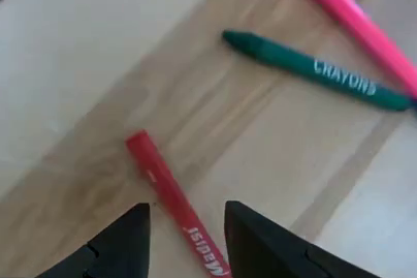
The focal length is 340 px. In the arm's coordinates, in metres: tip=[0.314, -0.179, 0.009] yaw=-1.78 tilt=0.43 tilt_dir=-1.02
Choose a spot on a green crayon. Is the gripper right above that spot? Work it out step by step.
Green crayon: pixel (312, 69)
Spot straight below the gripper: (175, 210)
Error right in the image: about 0.054 m
Error up in the image: about 0.052 m
Image right, in the arm's axes = (cos(yaw), sin(yaw)) = (cos(-1.78), sin(-1.78)) = (-0.208, -0.978)
Image up, in the arm's axes = (-sin(yaw), cos(yaw)) = (0.978, -0.208)
Move = error right * image right + error up * image up = 0.054 * (-0.208, -0.978) + 0.052 * (0.978, -0.208) = (0.040, -0.064) m
New position = tip + move = (0.314, -0.179) + (0.040, -0.064) = (0.354, -0.243) m
Length of the move = sqrt(0.040^2 + (-0.064)^2) = 0.075 m
Lined up (within 0.02 m)? 0.075 >= 0.02, so no
